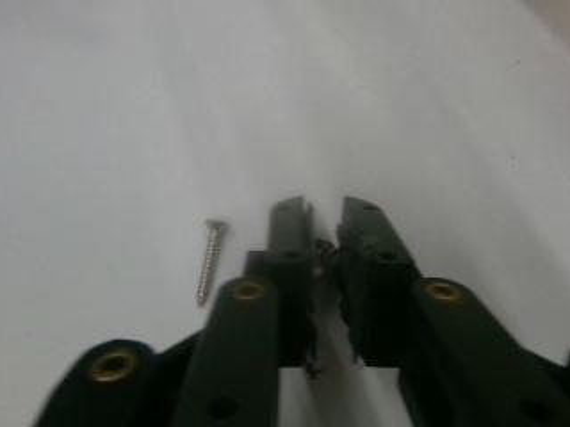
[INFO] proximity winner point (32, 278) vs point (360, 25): Point (32, 278).
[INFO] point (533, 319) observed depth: 10.5 cm.
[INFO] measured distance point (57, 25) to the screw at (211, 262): 12.2 cm.
